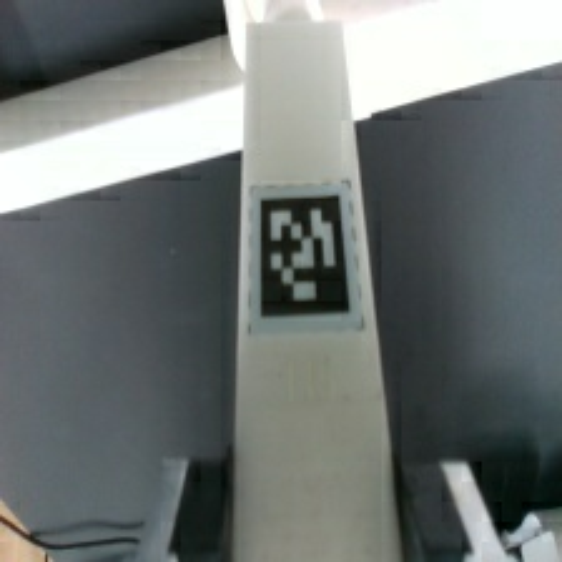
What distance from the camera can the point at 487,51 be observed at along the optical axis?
0.18 meters

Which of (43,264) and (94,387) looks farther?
(94,387)

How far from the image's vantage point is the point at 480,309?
30.1 cm

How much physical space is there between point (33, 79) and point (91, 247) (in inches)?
2.77

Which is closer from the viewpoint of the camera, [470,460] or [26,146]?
[26,146]

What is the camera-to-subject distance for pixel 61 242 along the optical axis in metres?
0.26

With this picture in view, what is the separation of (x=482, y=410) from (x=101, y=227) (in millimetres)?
324

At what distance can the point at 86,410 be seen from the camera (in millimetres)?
336

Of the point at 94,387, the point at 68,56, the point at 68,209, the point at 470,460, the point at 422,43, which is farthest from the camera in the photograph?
the point at 470,460

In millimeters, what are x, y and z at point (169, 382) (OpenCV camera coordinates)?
(-94, 49, 324)

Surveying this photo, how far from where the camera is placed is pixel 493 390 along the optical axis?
0.34 m

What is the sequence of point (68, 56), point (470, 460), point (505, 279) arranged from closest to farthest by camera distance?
point (68, 56), point (505, 279), point (470, 460)

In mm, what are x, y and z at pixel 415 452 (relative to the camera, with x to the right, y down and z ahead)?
(126, 96, 385)

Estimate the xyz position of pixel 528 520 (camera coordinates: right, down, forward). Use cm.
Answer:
(25.9, 14.6, 42.2)

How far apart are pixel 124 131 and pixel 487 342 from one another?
0.28 meters

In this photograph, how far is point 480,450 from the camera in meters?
0.39

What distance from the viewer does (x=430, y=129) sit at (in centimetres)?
23.2

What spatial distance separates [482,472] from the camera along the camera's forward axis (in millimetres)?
406

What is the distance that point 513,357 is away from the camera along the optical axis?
326 millimetres

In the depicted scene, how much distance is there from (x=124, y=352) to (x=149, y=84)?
152mm

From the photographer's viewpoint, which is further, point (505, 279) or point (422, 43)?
point (505, 279)

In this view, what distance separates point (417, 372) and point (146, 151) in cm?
23.8

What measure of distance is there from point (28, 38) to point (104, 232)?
0.253 ft
